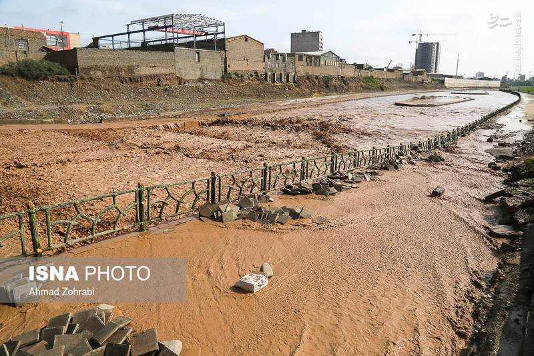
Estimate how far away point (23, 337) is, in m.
3.930
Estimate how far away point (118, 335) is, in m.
4.117
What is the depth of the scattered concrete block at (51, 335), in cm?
398.0
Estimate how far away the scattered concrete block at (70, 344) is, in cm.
389.3
